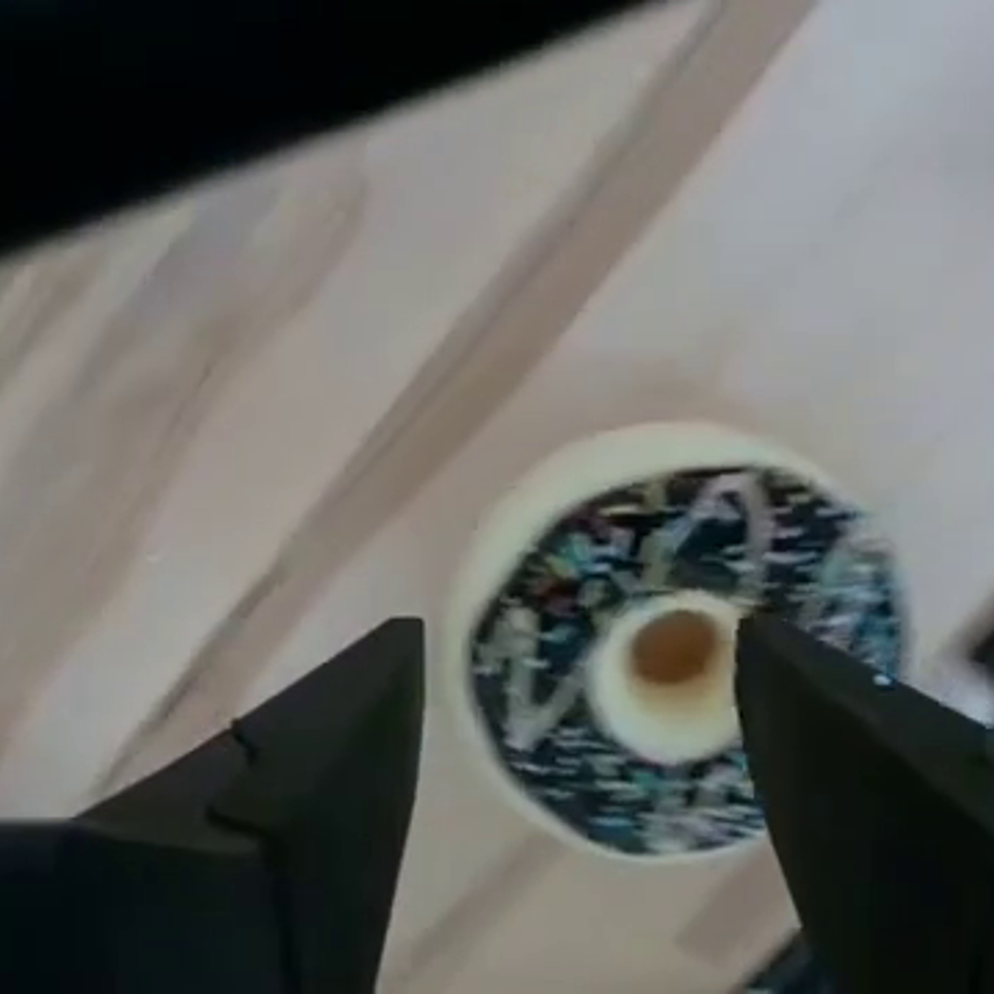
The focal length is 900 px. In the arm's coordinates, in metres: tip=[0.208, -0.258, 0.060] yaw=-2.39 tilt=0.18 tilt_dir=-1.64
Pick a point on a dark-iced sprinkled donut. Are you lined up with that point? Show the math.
Dark-iced sprinkled donut: at (680, 664)
Going straight down, the gripper lands at: (542, 580)
Error right in the picture ≈ 0.025 m
Error up in the picture ≈ -0.018 m
Picture right, in the arm's axes = (cos(yaw), sin(yaw)) = (cos(-2.39), sin(-2.39)) = (-0.731, -0.683)
Picture up, in the arm's axes = (-sin(yaw), cos(yaw)) = (0.683, -0.731)
Move = error right × picture right + error up × picture up = 0.025 × (-0.731, -0.683) + (-0.018) × (0.683, -0.731) = (-0.031, -0.004) m
New position = tip + move = (0.208, -0.258) + (-0.031, -0.004) = (0.177, -0.262) m
Length of the move = √((-0.031)² + (-0.004)²) = 0.031 m
Lined up (within 0.02 m)? 0.031 ≥ 0.02, so no
